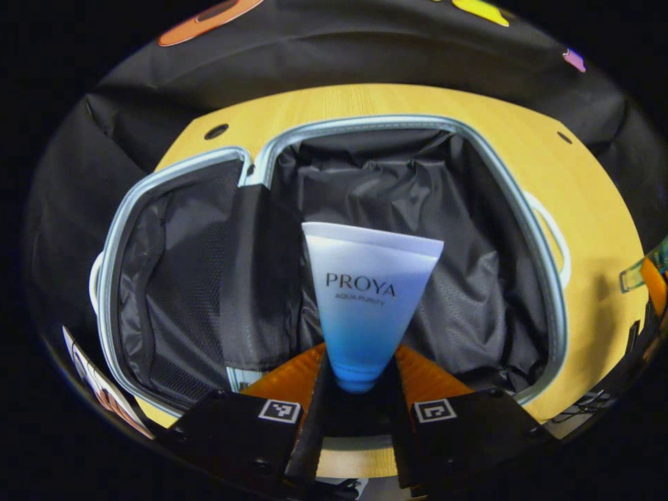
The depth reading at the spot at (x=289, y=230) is 200 millimetres.
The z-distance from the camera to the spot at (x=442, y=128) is 185 millimetres.
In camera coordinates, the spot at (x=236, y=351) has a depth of 121 millimetres.
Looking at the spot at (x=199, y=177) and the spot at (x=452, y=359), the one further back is the spot at (x=199, y=177).
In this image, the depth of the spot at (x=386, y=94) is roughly 339 millimetres.
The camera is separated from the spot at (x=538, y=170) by 230 millimetres.
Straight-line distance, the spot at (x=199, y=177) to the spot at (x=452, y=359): 361 millimetres.
